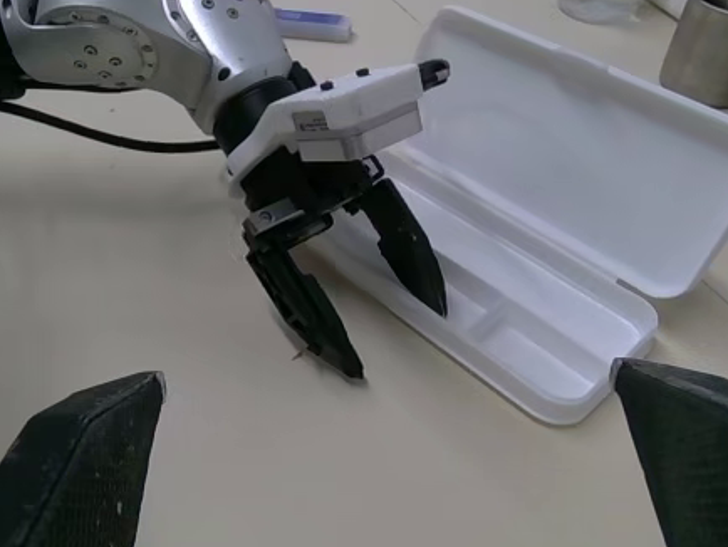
1. depth of point (x=633, y=178)
34.3 centimetres.
2. What's the camera's distance to point (x=267, y=161)?
29.6 centimetres.
3. Let me know the depth of point (x=556, y=420).
29.6 centimetres.
4. What is the depth value of point (x=470, y=443)?
28.8 centimetres.
5. Guess how far point (x=104, y=10) is from the lens.
28.5 centimetres.
6. Checking: how far is point (x=187, y=20) from my camera right now?
30.3 centimetres.
